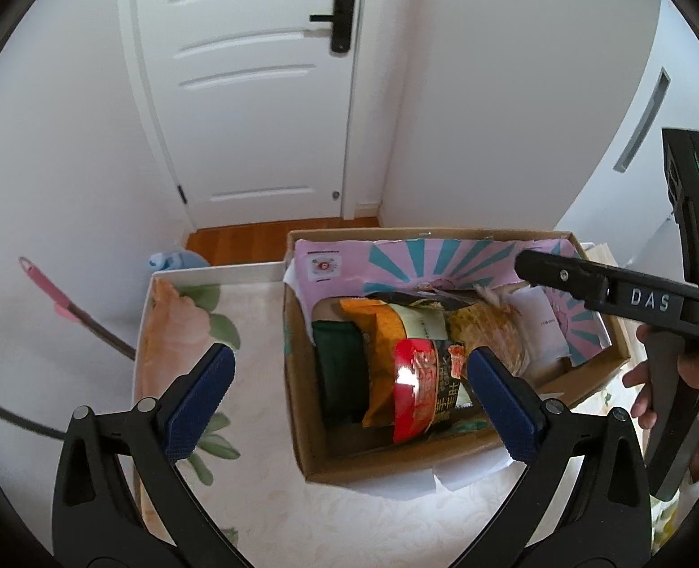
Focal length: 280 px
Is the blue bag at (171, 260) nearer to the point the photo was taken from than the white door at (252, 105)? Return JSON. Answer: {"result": true}
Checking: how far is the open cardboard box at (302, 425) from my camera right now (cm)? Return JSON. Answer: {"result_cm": 13.8}
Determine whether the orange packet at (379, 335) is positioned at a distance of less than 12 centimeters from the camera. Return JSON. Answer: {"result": false}
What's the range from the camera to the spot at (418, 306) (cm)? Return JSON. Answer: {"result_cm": 24.6}
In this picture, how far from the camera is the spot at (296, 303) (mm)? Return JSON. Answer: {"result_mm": 184}
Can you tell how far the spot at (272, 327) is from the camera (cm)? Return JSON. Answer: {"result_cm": 26.7}
